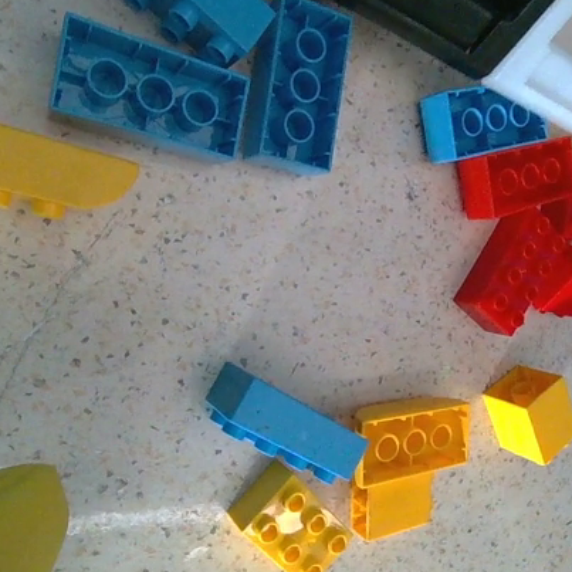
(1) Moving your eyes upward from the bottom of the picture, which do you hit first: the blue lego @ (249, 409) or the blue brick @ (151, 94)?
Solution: the blue lego
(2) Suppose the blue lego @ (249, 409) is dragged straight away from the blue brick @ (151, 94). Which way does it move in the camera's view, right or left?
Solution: right
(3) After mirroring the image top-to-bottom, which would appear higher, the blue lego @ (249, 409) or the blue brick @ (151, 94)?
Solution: the blue lego
